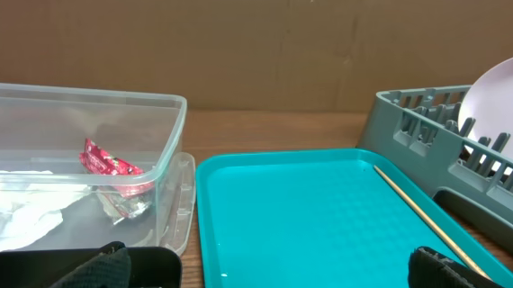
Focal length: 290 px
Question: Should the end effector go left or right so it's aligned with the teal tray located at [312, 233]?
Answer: right

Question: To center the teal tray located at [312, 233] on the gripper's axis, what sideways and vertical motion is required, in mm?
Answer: 47 right; 154 down

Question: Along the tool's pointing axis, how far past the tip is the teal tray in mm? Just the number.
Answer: 188

